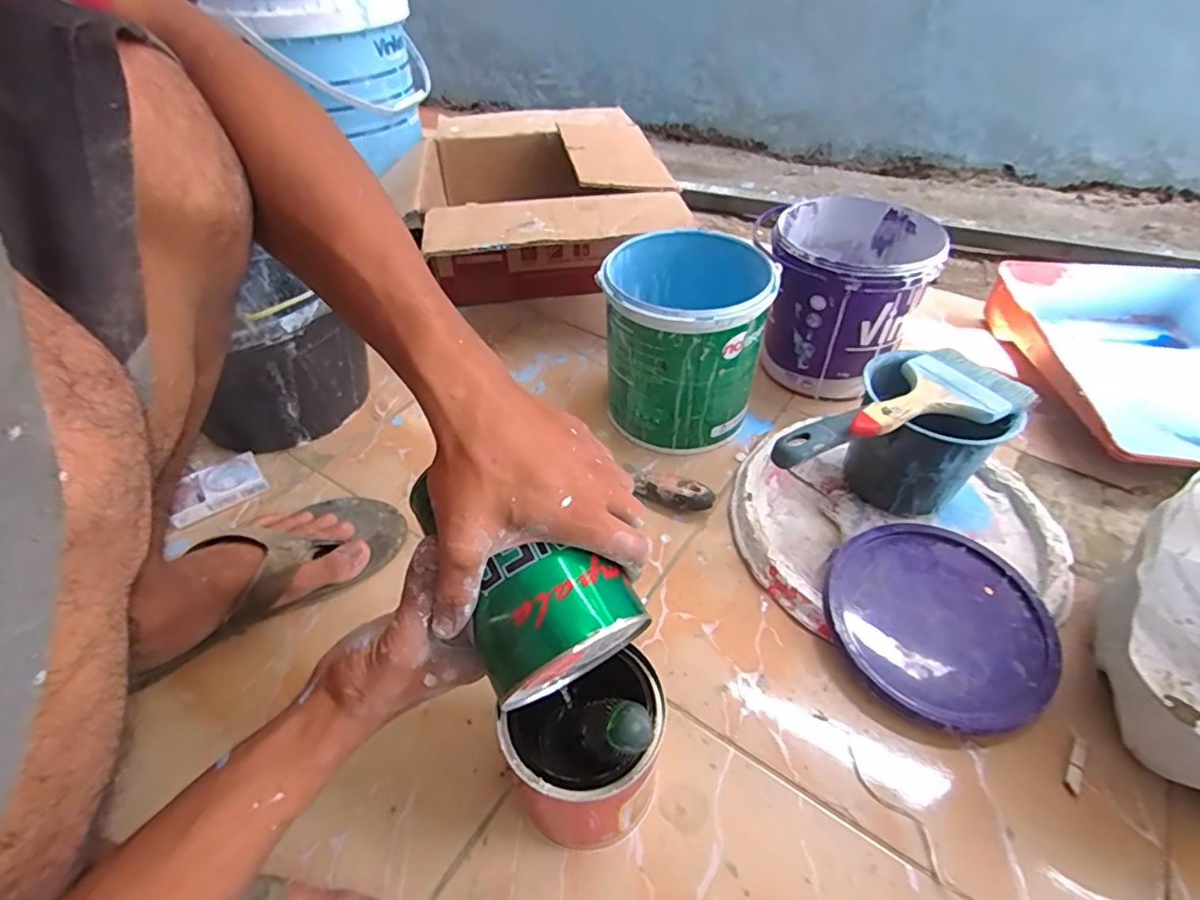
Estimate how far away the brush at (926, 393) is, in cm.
53.0
